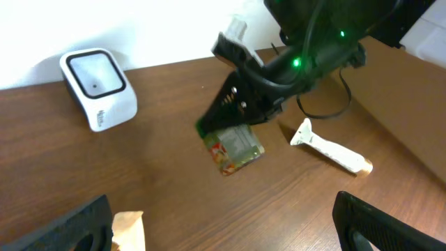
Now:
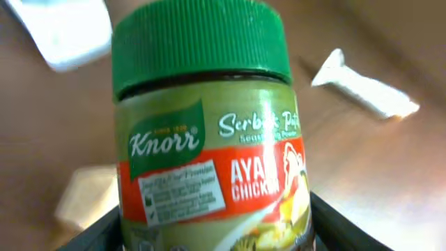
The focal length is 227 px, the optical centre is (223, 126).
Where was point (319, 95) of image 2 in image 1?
[294, 154]
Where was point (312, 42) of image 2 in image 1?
[292, 108]
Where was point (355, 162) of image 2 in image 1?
[318, 211]
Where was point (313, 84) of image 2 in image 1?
[291, 144]
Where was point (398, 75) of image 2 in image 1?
[367, 136]
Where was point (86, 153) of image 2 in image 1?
[112, 193]
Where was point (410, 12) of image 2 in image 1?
[376, 84]
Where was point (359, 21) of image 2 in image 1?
[337, 88]
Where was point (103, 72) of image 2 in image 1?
[128, 133]
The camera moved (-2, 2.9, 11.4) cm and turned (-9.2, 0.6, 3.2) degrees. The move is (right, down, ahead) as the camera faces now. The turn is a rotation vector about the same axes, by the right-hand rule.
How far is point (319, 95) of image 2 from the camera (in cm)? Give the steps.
Same point in image 1: (294, 154)
Lens distortion: small
Without the rotation = (294, 154) rotated by (9.2, -0.6, -3.2) degrees = (291, 113)
Parallax in x = 291 − 319 = -28 px
Pixels from centre = 291 − 223 = 68 px
Depth = (focal length × move right − pixels from centre × move ahead) / parallax = (227 × (-2) − 68 × 11.4) / (-28) = (-454 − 775.2) / (-28) = -1229.2 / (-28) = 43.9 cm
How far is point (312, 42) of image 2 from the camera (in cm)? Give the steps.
Same point in image 1: (292, 108)
Lens distortion: small
Without the rotation = (292, 108) rotated by (9.2, -0.6, -3.2) degrees = (289, 67)
Parallax in y = 67 − 42 = 25 px
Pixels from centre = 67 − 126 = -59 px
Depth = (focal length × move down − pixels from centre × move ahead) / parallax = (227 × 2.9 − (-59) × 11.4) / 25 = (658.3 − (-672.6)) / 25 = 1330.9 / 25 = 53.2 cm
